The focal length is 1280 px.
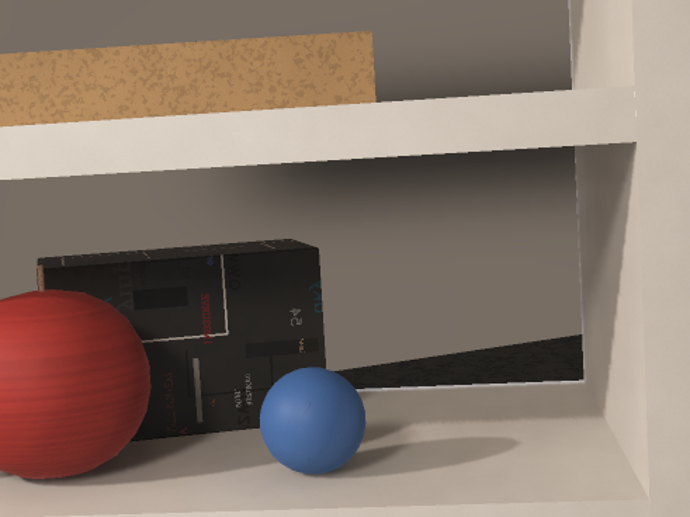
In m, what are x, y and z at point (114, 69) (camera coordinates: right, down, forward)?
(-0.084, -0.069, 0.465)

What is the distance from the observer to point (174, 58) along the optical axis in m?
0.466

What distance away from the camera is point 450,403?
591mm

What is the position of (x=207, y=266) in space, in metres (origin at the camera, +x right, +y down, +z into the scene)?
(-0.059, 0.003, 0.551)

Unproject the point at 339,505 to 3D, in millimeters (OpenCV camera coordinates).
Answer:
(-2, 84, 437)

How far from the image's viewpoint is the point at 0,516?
446 mm

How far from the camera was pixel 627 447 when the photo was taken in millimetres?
475

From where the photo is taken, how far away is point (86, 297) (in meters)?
0.493

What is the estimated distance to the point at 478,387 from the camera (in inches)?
24.68

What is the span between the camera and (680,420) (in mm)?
421

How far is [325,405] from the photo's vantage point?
46.3 cm

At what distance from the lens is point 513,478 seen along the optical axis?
1.507ft

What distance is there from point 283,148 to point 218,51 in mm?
63
